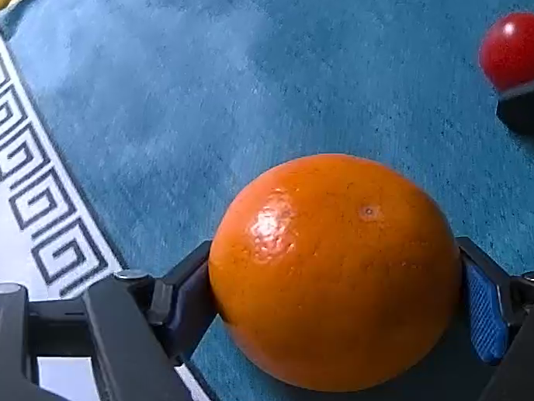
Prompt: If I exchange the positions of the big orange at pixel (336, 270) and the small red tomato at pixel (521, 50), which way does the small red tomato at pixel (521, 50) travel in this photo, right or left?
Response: left

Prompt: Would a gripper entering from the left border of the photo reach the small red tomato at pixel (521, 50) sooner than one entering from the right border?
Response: no

